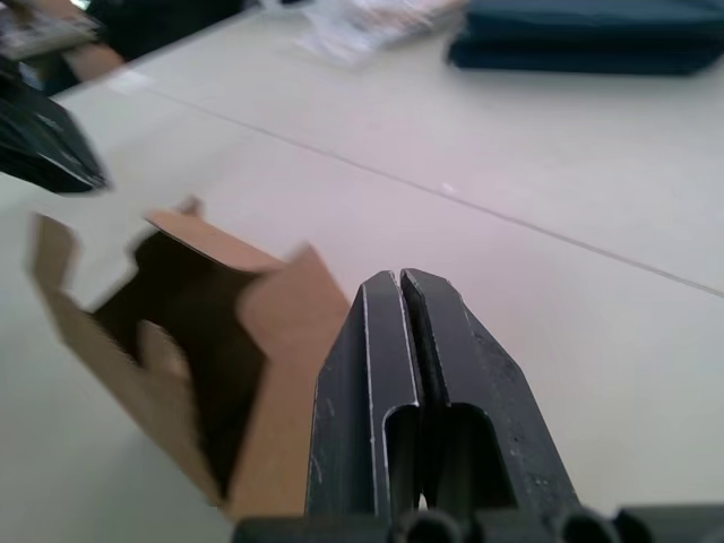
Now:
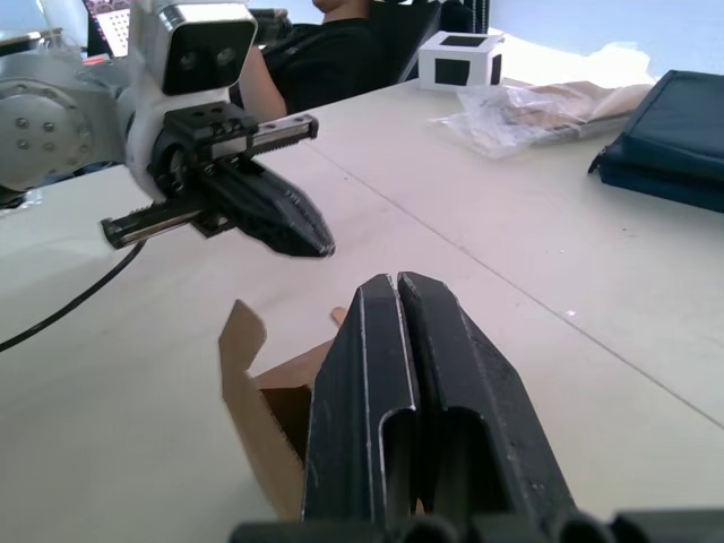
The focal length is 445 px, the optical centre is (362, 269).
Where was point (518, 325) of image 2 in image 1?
[402, 211]
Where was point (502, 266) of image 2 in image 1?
[378, 162]
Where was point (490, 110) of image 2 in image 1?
[340, 21]
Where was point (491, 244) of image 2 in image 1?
[363, 146]
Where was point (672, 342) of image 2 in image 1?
[542, 190]
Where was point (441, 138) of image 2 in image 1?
[297, 59]
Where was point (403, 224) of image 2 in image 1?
[271, 147]
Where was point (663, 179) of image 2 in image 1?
[512, 52]
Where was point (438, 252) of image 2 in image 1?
[311, 165]
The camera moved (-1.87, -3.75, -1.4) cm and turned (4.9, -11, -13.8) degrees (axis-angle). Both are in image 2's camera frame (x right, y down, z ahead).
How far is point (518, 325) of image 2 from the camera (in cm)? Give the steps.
Match in image 1: (402, 211)
Lens distortion: small
Without the rotation = (402, 211) rotated by (-4.9, 11, 13.8) degrees = (498, 270)
Disparity in y = 270 - 325 = -55 px
Pixels from centre = 270 - 269 = 1 px
Depth = (focal length * move down - pixels from centre * move ahead) / disparity = (445 * (-3.75) - 1 * (-1.4)) / (-55) = (-1668.75 - (-1.4)) / (-55) = -1667.35 / (-55) = 30.3 cm
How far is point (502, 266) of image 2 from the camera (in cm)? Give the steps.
Match in image 1: (378, 162)
Lens distortion: small
Without the rotation = (378, 162) rotated by (-4.9, 11, 13.8) degrees = (485, 216)
Disparity in y = 216 - 266 = -50 px
Pixels from centre = 216 - 269 = -53 px
Depth = (focal length * move down - pixels from centre * move ahead) / disparity = (445 * (-3.75) - (-53) * (-1.4)) / (-50) = (-1668.75 - 74.2) / (-50) = -1742.95 / (-50) = 34.9 cm
